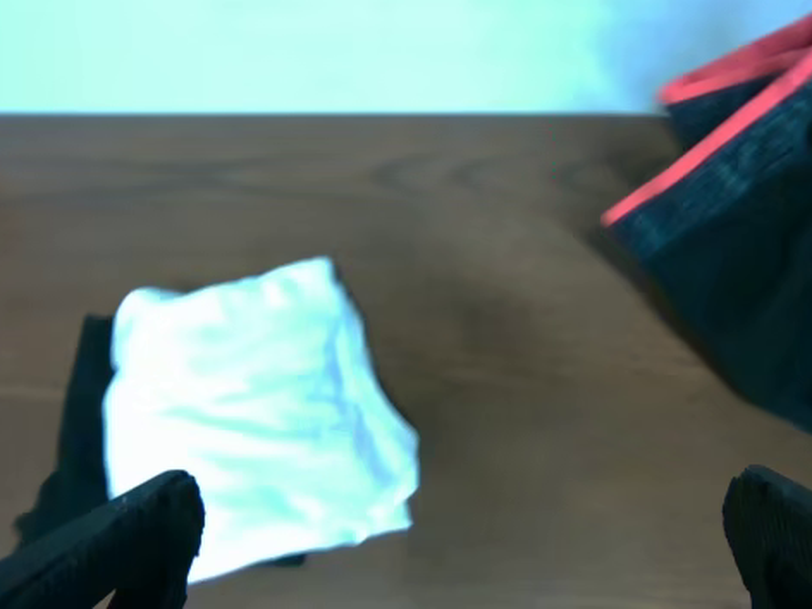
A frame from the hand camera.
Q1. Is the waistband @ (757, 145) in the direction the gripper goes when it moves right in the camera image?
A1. yes

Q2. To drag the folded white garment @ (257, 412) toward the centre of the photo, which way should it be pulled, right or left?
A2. right

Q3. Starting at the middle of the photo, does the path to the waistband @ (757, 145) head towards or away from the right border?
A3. towards

